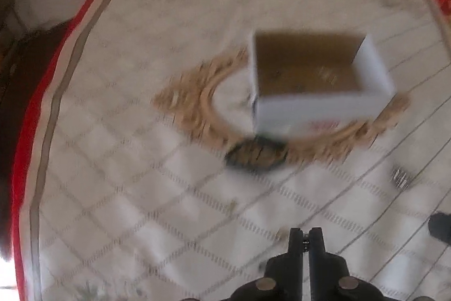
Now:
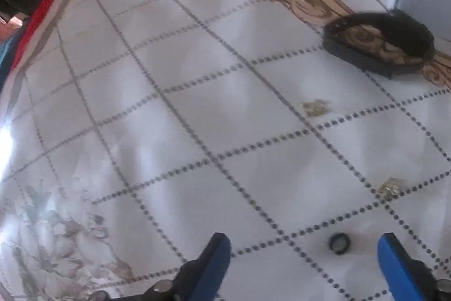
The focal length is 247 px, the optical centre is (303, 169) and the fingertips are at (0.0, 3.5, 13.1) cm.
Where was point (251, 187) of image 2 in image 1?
[213, 252]
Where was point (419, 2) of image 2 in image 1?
[270, 119]
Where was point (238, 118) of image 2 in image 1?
[196, 221]
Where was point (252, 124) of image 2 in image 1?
[204, 222]
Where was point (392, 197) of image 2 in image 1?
[282, 238]
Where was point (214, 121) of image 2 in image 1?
[185, 225]
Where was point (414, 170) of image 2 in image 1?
[291, 222]
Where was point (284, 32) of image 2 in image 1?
[204, 163]
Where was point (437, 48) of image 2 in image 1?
[295, 137]
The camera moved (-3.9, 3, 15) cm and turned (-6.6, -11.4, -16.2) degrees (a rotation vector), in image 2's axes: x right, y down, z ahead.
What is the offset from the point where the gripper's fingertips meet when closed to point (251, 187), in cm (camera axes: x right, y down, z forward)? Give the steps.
In image 1: (213, 252)
Lens distortion: too large to triangulate
Estimated depth: about 14.1 cm
Right of the camera = (x - centre x) * depth / focal length = (251 - 303) * 14.1 / 247 = -3.0 cm
Down from the camera = (y - centre y) * depth / focal length = (187 - 169) * 14.1 / 247 = 1.0 cm
From the fingertips = (right, down, depth) - fingertips = (-3.0, 1.0, 14.1) - (0.0, 3.5, 13.1) = (-3.0, -2.5, 1.0) cm
Between the fingers? no
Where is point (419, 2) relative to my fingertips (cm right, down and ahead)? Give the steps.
In image 1: (270, 119)
Lens distortion: too large to triangulate
Estimated depth: about 14.1 cm
Right of the camera: about 8.8 cm
Down from the camera: about -12.7 cm
From the fingertips = (right, down, depth) - fingertips = (8.8, -12.7, 14.1) - (0.0, 3.5, 13.1) = (8.8, -16.2, 1.0) cm
Between the fingers? no
